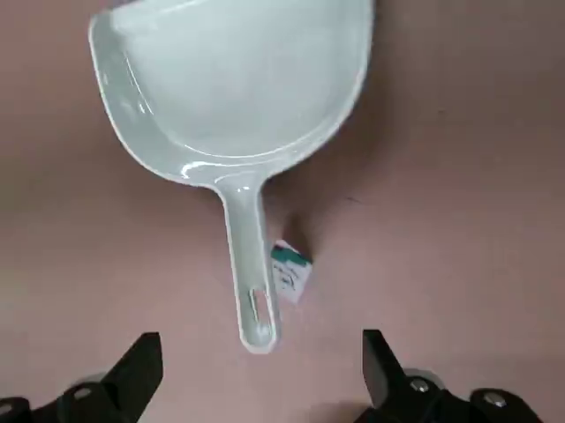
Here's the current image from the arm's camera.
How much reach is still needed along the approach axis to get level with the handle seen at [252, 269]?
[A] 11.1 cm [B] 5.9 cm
[A] 11.1 cm

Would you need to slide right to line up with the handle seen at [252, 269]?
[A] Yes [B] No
[B] No

